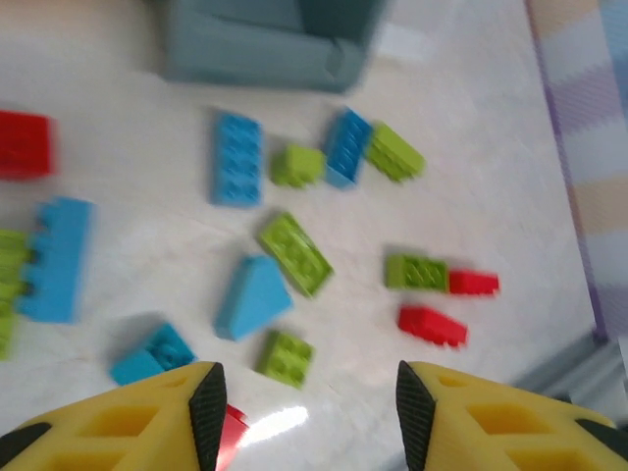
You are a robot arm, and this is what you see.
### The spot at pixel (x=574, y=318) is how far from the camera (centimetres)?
Close to 55.7 centimetres.

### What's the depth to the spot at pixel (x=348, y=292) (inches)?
About 13.0 inches from the camera.

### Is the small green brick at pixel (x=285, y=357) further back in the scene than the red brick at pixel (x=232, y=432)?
yep

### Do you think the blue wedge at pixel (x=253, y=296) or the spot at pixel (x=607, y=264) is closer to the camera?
Closer: the blue wedge at pixel (x=253, y=296)

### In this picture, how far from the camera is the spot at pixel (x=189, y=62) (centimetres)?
23.0 centimetres or so.

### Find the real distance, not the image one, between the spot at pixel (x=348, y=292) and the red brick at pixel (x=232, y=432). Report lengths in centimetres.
That's roughly 14.8 centimetres.

